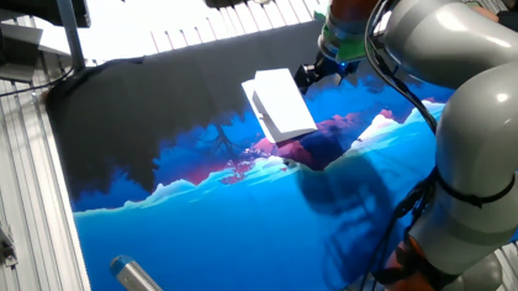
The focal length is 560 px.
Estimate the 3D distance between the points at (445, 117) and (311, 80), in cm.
55.1
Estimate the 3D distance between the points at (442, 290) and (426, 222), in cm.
11.7
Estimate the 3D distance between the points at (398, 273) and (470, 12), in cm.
44.1
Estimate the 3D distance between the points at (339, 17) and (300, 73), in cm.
21.3
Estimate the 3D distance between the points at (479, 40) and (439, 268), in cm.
36.5
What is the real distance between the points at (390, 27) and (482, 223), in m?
0.334
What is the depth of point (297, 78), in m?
1.280
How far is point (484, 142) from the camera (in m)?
0.709
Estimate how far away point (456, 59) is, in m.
0.826
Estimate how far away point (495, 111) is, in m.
0.702
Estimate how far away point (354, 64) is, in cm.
127.9
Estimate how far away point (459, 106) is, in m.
0.732
